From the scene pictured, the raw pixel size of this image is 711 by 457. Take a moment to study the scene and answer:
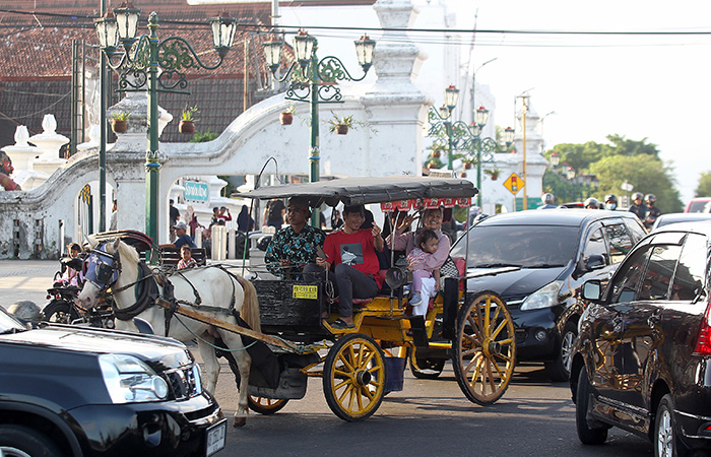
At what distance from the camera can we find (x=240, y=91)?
5091cm

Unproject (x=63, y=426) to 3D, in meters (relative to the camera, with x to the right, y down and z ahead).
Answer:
(-1.58, 1.07, 5.44)

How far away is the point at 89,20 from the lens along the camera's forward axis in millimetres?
57406

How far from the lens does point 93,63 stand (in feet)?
166

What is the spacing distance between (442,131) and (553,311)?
25292mm

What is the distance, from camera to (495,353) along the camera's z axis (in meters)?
10.6

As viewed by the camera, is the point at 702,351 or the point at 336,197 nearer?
the point at 702,351

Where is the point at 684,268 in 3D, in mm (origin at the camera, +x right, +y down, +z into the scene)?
(2186, 267, 6672)

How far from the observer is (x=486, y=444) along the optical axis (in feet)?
27.2

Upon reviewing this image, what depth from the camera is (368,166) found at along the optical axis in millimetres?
23125

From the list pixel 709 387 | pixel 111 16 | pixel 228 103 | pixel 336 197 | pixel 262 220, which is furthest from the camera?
pixel 228 103

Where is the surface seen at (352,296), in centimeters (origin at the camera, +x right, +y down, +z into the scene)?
(-2, 65, 960)

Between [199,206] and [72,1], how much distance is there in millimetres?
29919

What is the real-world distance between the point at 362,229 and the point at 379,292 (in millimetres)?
685

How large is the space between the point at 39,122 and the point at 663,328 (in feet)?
158

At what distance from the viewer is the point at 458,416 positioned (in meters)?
9.60

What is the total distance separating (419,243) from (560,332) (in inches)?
86.3

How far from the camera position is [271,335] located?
9664 mm

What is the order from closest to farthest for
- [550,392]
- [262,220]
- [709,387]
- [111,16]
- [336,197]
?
[709,387] < [336,197] < [550,392] < [111,16] < [262,220]

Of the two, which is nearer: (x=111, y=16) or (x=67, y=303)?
(x=67, y=303)

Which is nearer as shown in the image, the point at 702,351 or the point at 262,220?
the point at 702,351

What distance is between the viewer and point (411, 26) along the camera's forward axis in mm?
24312

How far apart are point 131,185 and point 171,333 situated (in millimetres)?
14187
